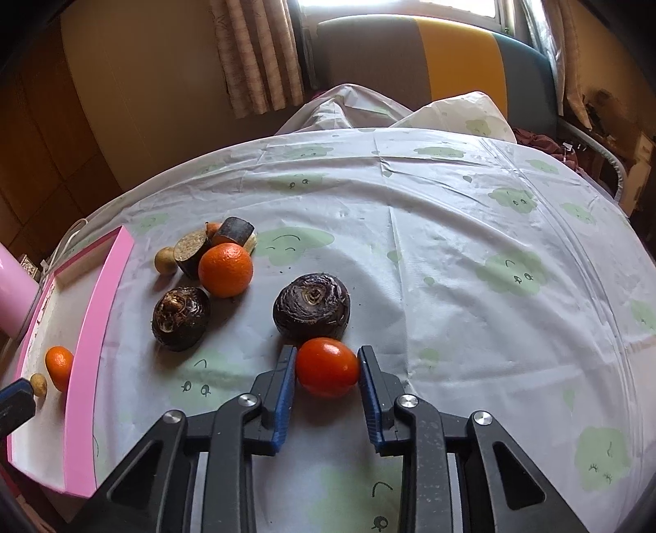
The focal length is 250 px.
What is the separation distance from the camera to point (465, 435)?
6.2 cm

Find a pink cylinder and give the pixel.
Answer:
(14,297)

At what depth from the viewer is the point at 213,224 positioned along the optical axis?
0.723 feet

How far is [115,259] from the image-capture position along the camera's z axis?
209 millimetres

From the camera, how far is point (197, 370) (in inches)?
5.41

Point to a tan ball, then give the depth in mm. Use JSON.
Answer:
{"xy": [165, 259], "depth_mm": 191}

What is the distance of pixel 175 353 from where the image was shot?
14.8cm

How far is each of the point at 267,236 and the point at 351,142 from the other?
0.219 m

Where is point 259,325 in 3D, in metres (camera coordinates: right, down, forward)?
(-0.042, 0.025, 0.155)

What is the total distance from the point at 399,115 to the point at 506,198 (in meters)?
0.520

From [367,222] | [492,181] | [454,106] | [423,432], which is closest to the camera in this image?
[423,432]

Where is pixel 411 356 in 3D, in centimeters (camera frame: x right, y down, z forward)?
(4.6, 3.7, 12.6)

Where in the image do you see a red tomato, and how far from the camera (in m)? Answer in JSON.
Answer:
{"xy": [326, 366], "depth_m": 0.105}

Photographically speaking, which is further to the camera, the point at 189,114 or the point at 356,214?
the point at 189,114

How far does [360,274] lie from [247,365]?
0.093 m

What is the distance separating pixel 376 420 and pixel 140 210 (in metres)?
0.427

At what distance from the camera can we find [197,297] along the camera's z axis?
0.155m

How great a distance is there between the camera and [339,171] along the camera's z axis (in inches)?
10.37

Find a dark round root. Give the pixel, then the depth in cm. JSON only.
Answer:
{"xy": [312, 307], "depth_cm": 13.2}

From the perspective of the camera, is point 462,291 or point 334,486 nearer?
point 334,486

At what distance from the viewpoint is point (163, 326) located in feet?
0.454
